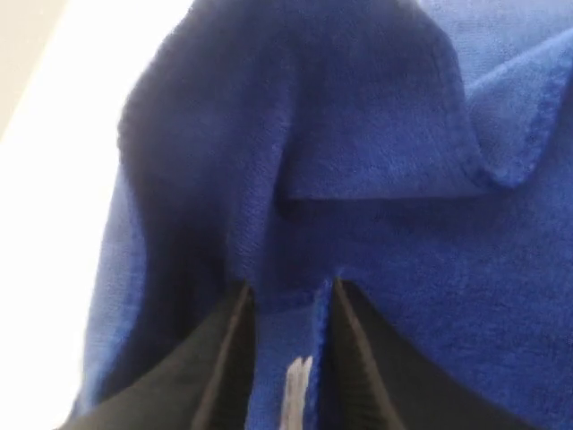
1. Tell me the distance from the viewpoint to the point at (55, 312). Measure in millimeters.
236 millimeters
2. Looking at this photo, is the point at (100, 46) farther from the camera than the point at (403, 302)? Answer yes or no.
yes
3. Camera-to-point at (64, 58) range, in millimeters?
343 millimeters
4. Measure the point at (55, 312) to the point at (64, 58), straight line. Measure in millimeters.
204 millimeters
